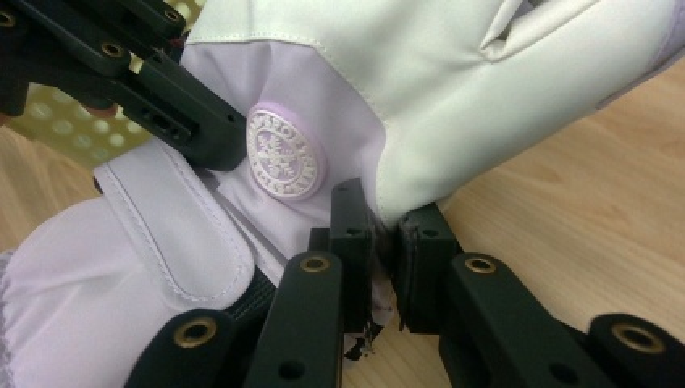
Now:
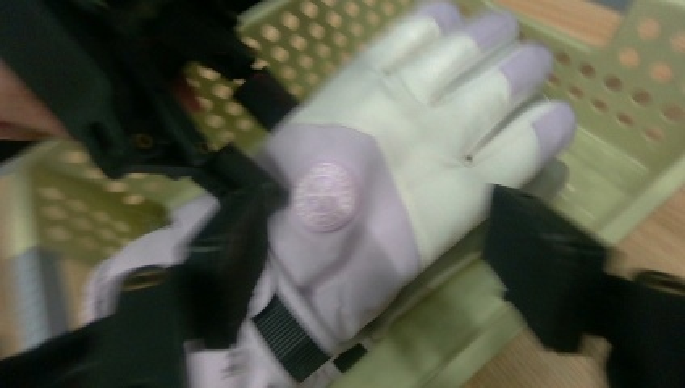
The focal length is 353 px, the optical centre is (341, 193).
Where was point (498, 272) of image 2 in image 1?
on the gripper
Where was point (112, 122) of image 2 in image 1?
moved
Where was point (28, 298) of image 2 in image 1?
out of view
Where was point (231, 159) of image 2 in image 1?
moved
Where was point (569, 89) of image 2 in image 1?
out of view
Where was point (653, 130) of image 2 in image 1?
out of view
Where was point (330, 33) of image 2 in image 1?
out of view
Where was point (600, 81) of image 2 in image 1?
out of view
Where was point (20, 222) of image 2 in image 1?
out of view
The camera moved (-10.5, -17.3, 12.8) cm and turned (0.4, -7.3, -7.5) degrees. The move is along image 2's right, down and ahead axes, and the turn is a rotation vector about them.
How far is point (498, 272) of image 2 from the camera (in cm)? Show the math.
Match in image 1: it moves with the camera, so can't triangulate
Estimated depth ≈ 8.8 cm
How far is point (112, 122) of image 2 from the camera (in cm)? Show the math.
Match in image 1: it moved, so can't triangulate
Estimated depth ≈ 10.7 cm
